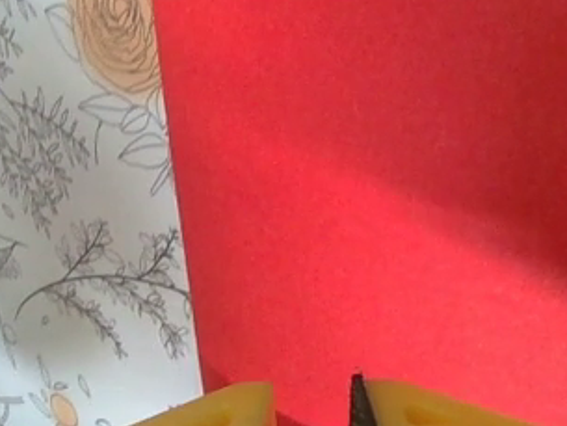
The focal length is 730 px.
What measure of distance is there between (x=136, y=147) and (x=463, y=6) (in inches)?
3.58

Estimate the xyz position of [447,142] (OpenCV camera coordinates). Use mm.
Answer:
(26, -11, 114)

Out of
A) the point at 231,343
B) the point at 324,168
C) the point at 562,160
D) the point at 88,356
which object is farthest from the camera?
the point at 88,356

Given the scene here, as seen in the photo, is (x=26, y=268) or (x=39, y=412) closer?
(x=26, y=268)

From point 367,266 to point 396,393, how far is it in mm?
47

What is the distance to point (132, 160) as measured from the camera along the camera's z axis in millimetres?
172

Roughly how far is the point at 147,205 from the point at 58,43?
46mm

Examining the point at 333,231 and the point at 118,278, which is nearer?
the point at 333,231

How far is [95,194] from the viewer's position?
186 mm

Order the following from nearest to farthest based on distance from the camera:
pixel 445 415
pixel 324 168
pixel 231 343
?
pixel 445 415, pixel 324 168, pixel 231 343

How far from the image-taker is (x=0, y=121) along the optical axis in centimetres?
20.4

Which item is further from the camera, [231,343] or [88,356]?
[88,356]

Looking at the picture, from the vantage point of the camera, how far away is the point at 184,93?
146 mm

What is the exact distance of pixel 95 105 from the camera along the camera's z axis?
175mm

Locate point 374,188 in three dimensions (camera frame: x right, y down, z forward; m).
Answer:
(0.016, -0.004, 0.125)

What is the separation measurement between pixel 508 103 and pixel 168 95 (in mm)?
73

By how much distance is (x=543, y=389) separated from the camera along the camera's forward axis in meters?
0.118

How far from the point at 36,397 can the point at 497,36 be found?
0.192 m

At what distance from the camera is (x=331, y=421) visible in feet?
0.494

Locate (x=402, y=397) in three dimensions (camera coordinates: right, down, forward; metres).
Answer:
(0.014, 0.021, 0.085)

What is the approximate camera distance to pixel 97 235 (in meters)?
0.191

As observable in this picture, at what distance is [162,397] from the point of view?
0.194 metres

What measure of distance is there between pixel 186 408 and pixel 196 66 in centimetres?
7.7
